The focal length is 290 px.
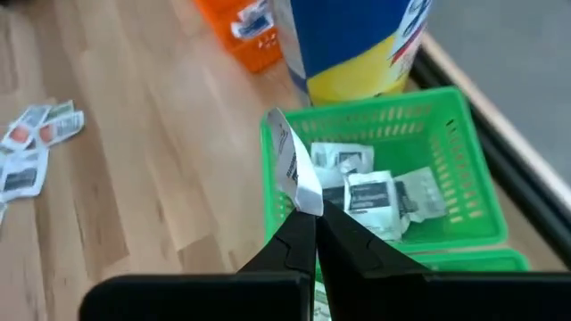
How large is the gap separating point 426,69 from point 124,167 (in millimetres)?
316

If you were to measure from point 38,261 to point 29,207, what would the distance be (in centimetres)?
6.2

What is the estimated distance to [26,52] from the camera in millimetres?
385

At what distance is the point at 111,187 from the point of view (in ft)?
0.97

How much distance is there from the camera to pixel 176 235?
26.8cm

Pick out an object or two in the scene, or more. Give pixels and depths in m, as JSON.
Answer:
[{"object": "green bin", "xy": [384, 191], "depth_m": 0.231}]

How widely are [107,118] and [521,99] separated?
2.477ft

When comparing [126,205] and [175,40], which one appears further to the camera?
[175,40]

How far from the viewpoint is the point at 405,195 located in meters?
0.24

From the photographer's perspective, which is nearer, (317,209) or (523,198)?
(317,209)

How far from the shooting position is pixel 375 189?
0.762 ft

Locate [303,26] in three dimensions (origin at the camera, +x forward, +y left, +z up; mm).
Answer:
(166, -7, 77)

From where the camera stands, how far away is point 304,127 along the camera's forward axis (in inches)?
9.55

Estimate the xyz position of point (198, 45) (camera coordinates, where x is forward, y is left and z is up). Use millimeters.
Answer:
(342, 110, 137)

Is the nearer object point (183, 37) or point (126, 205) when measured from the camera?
point (126, 205)

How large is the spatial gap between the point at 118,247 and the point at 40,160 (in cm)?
15.0

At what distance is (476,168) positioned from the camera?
0.19m

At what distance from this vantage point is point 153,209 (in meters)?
0.28
